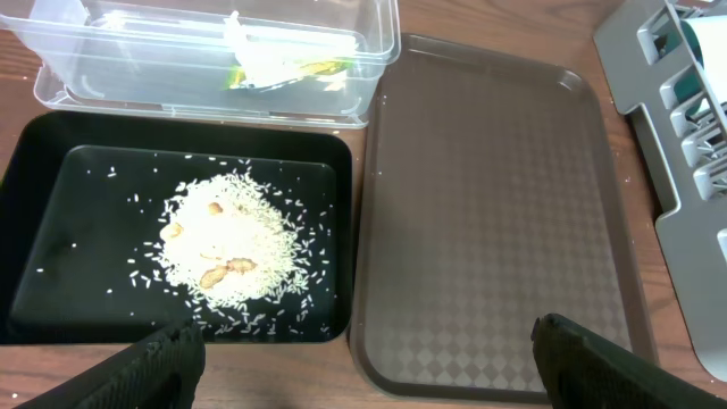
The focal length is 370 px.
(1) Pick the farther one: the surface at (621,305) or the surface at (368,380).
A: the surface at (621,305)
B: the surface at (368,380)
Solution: A
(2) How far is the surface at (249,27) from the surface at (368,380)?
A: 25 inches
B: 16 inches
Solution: B
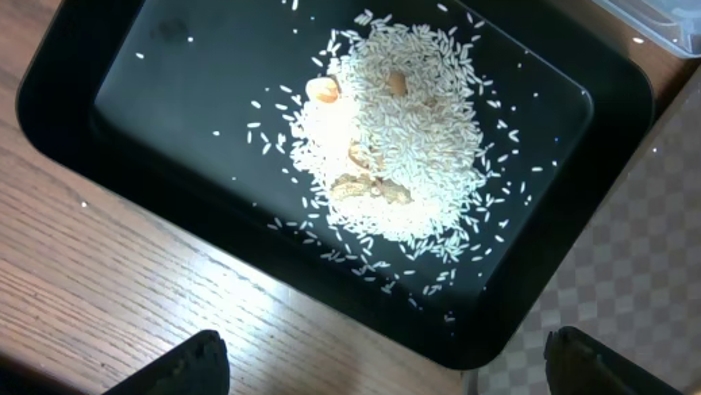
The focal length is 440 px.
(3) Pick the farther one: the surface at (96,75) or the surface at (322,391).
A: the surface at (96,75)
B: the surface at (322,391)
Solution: B
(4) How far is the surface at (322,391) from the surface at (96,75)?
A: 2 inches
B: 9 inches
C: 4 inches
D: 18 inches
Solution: B
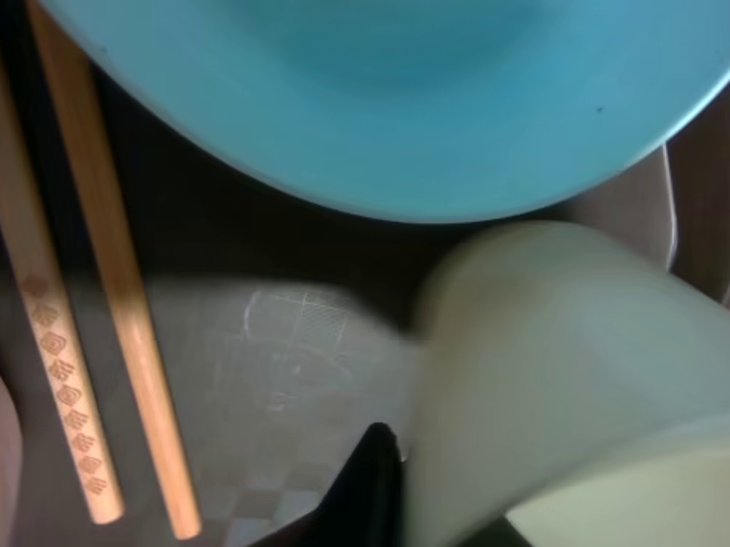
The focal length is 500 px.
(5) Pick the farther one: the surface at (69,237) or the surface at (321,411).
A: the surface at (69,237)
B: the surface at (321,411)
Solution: B
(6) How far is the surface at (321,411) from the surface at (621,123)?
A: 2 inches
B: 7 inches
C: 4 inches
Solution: C
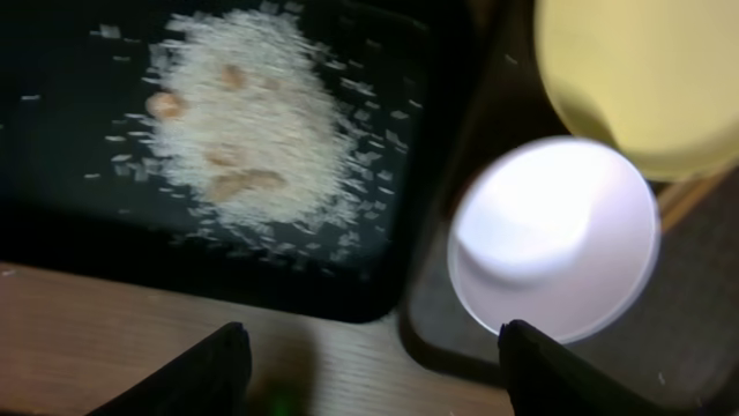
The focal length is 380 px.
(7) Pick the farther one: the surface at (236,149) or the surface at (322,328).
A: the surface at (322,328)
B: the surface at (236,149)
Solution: A
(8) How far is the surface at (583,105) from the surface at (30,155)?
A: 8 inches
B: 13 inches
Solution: B
